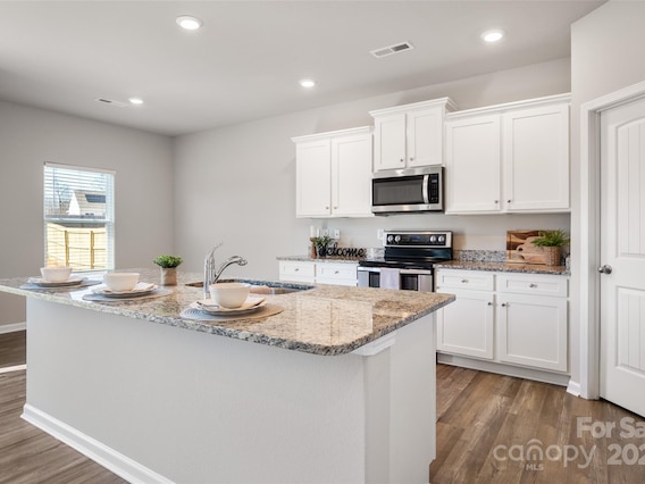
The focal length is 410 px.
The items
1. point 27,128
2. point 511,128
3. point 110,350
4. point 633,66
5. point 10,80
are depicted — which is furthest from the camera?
point 27,128

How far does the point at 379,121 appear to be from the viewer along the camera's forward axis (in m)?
4.11

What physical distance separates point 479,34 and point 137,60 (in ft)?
9.30

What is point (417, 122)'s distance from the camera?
3.87m

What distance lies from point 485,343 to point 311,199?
237 centimetres

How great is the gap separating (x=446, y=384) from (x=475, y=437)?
855 mm

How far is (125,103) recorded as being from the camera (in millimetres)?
4871

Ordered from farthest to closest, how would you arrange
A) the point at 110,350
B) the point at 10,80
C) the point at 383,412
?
the point at 10,80 > the point at 110,350 > the point at 383,412

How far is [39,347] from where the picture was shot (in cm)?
258

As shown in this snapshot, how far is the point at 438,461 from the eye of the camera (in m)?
2.09

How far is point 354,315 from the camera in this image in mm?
1479

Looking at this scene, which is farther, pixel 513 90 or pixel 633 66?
pixel 513 90

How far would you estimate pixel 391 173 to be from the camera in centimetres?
404

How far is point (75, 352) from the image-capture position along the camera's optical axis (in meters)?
2.32

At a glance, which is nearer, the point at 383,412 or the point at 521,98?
the point at 383,412

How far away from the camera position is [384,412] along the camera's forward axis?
1427 millimetres

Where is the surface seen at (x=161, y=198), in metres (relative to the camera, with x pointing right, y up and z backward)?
(-2.49, 0.68, -6.47)

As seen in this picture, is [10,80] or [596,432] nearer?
[596,432]

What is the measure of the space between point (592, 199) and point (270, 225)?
3.70m

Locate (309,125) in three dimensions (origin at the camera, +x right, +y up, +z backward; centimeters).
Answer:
(-16, 144, -511)

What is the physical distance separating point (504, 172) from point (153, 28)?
117 inches

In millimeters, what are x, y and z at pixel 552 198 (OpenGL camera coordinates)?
(1838, 349, -3261)

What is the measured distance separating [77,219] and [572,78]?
574 cm
